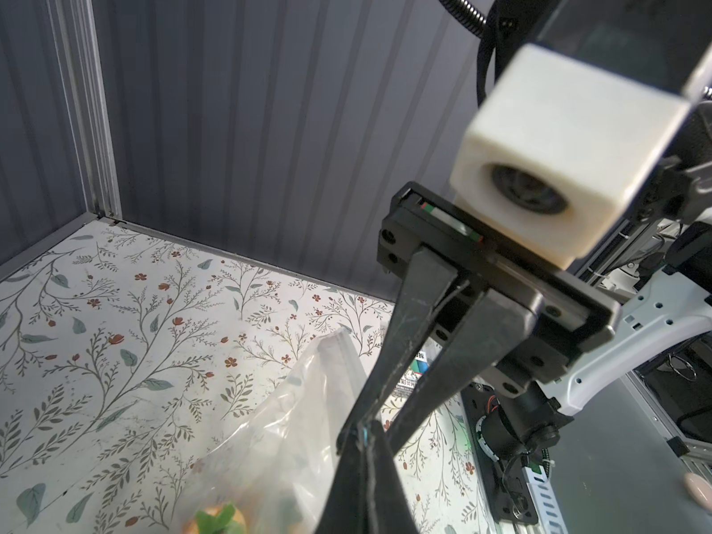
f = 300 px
Looking through the camera, the spot at pixel 137,517 is about 30 cm away.
Straight-line distance, the spot at pixel 163,304 to the spot at pixel 66,58: 37 cm.
Comparing the spot at pixel 66,58 with the spot at pixel 216,445, the nearer to the camera is the spot at pixel 216,445.
From the lens, the spot at pixel 288,298 is about 57 cm away.
The distance of the spot at pixel 456,248 from the spot at pixel 288,298 is about 48 cm.
The depth of the spot at pixel 163,304 is 48 cm.
In camera coordinates, the spot at pixel 456,248 has a depth of 12 cm.
In this image, the depth of the spot at pixel 115,420 is roughly 35 cm.
